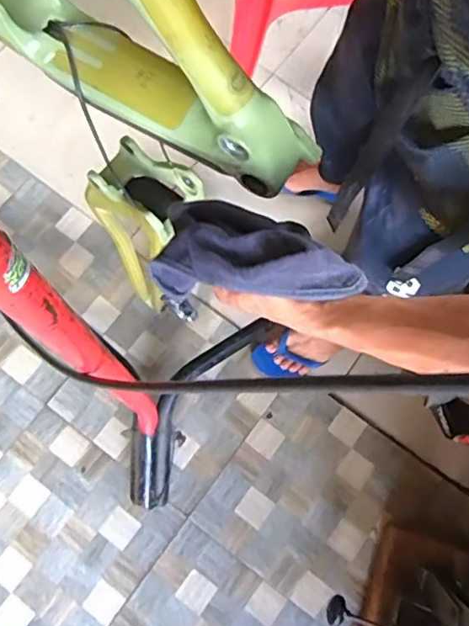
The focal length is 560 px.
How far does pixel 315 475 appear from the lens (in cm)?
119.7

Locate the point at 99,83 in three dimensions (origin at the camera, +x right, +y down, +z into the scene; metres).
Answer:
(-0.141, -0.240, 0.586)

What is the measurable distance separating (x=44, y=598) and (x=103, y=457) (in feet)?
0.968

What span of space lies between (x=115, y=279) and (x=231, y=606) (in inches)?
29.38

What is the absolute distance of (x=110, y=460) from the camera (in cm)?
121.0

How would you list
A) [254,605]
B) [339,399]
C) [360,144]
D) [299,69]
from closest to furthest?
[360,144], [254,605], [339,399], [299,69]

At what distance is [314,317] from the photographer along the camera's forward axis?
49.2cm

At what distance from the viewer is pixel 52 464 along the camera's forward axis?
1203mm

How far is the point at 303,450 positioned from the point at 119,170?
0.693 meters

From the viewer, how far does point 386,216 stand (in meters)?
0.629

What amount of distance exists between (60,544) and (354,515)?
2.029 feet

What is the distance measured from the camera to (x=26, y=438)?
121.3 centimetres

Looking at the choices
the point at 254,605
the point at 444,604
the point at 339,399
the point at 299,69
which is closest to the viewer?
the point at 444,604

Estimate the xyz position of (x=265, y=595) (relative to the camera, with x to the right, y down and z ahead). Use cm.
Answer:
(6.3, 57.6, 114.5)

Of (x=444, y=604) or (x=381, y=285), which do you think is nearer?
(x=381, y=285)

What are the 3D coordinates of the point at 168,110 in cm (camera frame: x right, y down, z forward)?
(-6.8, -21.1, 58.4)

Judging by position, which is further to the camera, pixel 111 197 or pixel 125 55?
pixel 111 197

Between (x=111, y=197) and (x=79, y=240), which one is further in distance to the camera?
(x=79, y=240)

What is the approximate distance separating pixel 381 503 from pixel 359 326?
2.822 feet

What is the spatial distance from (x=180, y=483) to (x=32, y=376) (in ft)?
1.323

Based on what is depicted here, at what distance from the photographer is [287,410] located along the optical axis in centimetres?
123.6

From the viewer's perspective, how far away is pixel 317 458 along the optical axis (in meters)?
1.205

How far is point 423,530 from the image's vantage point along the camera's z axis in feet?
3.892
